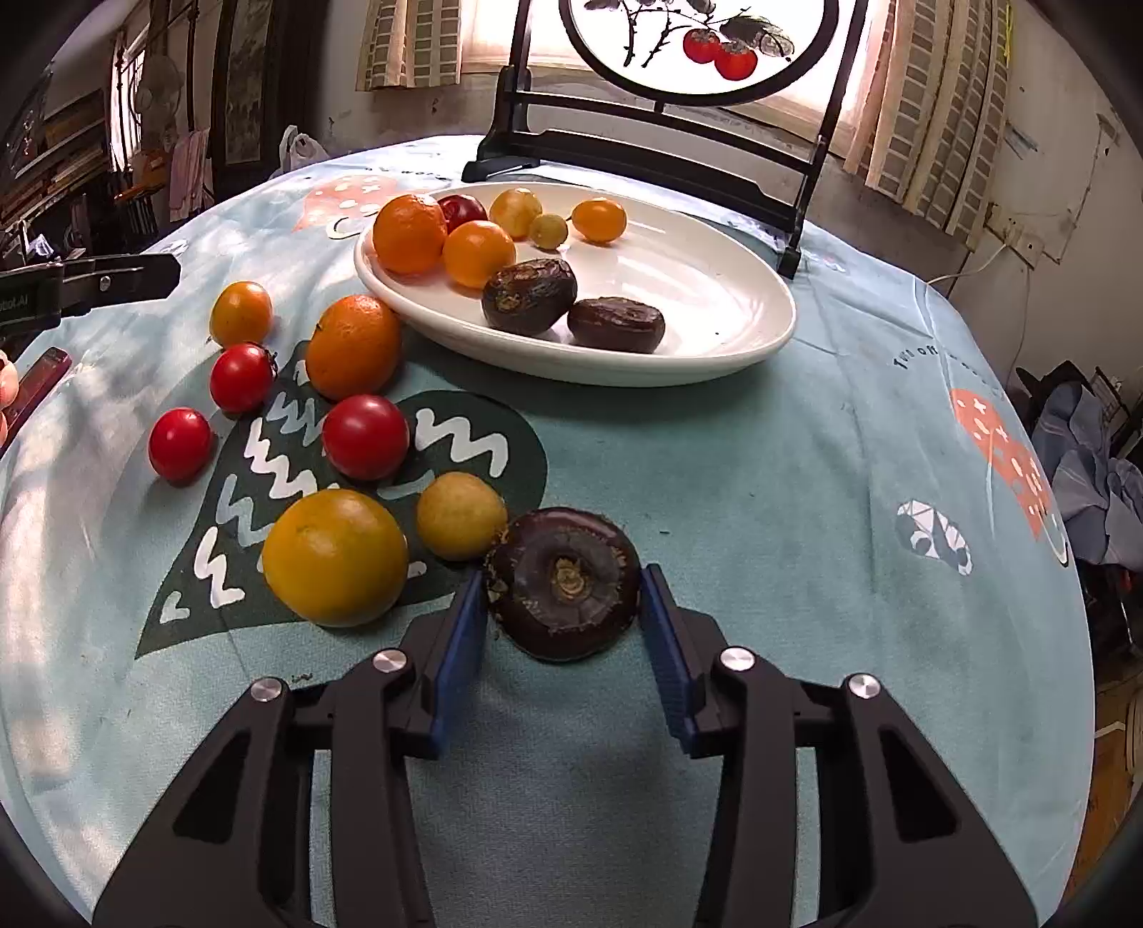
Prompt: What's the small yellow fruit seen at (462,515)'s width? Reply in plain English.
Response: To fit around the small yellow fruit seen at (462,515), the fingers should spread 2.6 cm.

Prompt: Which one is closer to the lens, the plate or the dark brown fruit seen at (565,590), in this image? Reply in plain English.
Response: Checking the plate against the dark brown fruit seen at (565,590), the one with less depth is the dark brown fruit.

